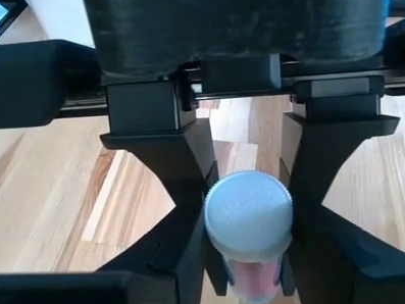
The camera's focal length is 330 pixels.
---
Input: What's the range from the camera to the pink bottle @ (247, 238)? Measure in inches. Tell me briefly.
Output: 3.5 inches from the camera.
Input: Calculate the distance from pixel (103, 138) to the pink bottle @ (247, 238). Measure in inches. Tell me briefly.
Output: They're about 2.2 inches apart.
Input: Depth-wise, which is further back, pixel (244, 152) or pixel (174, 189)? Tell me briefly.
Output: pixel (244, 152)
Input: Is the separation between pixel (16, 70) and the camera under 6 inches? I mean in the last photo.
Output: yes
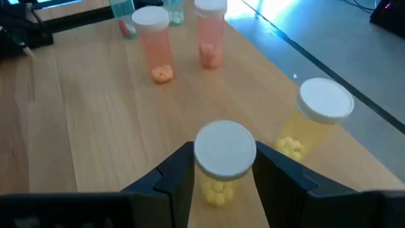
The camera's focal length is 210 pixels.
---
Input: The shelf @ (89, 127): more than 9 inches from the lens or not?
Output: no
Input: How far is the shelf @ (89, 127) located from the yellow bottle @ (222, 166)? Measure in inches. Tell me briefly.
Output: Close to 5.1 inches.
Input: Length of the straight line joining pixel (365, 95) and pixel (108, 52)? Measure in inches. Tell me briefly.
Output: Somewhere around 72.7 inches.
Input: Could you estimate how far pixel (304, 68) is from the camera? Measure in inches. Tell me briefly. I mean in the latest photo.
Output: It's 67.7 inches away.
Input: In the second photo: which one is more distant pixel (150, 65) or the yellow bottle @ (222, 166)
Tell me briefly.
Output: The more distant is pixel (150, 65).
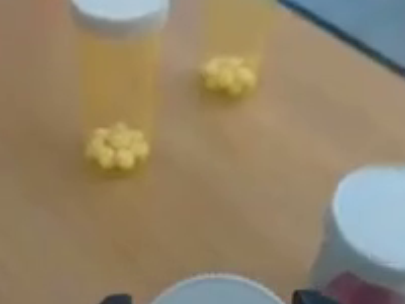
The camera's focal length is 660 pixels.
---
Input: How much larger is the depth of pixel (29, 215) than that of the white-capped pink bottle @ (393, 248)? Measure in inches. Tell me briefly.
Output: Roughly 2.3 inches farther from the camera.
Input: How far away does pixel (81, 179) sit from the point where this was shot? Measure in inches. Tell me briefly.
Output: The depth is 8.3 inches.
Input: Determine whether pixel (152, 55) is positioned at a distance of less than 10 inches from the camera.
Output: yes
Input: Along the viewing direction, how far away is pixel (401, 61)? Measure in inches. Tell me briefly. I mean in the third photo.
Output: Close to 78.8 inches.
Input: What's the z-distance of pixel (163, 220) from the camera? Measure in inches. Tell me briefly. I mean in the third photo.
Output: Roughly 8.0 inches from the viewpoint.
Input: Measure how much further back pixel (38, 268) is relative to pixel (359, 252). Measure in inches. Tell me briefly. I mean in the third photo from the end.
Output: It's 7.7 inches deeper.
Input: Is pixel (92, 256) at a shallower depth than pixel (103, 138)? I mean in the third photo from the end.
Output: no
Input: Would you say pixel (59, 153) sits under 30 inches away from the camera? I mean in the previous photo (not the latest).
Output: yes
